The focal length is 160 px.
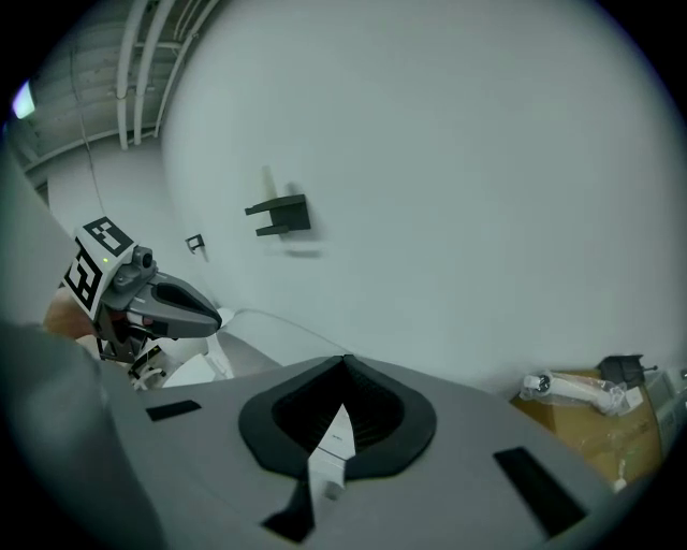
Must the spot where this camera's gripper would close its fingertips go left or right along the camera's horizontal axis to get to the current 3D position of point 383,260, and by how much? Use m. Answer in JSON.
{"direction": "right", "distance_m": 0.101}

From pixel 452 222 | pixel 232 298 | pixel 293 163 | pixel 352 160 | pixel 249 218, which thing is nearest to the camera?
pixel 452 222

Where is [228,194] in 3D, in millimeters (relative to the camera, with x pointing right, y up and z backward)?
(-512, 364, -582)

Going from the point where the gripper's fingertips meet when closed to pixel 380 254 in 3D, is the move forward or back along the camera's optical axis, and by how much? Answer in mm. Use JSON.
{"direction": "forward", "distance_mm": 268}

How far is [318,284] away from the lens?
526 mm

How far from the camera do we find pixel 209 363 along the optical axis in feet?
2.24

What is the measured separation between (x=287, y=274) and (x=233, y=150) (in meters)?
0.53

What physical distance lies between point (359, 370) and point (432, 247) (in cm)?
30.4

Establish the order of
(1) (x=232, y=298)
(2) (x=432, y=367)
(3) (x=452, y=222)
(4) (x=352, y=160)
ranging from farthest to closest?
(1) (x=232, y=298), (2) (x=432, y=367), (4) (x=352, y=160), (3) (x=452, y=222)

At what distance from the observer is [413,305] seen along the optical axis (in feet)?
1.27

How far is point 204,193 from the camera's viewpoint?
2.315ft

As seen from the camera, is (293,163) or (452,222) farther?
(293,163)

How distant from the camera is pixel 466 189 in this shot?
22.9 centimetres

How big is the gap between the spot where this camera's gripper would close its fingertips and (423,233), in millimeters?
297

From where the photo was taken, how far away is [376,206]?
0.33 meters

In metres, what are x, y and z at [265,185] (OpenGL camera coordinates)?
(-0.196, 0.230, -0.351)

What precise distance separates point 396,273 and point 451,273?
0.12 m

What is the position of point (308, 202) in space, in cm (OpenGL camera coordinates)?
(-9.5, 20.1, -40.7)

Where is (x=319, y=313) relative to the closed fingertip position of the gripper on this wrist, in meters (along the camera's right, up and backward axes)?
(-0.086, -0.081, -0.488)

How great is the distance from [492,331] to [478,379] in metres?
0.21

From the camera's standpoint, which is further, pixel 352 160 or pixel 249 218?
pixel 249 218

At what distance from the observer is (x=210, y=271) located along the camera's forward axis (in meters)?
1.15

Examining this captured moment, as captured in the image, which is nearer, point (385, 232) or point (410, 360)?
point (385, 232)

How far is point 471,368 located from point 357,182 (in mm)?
595

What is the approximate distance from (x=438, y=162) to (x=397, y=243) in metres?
0.18

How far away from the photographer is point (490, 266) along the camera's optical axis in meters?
0.26

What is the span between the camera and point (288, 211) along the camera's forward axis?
0.45 meters
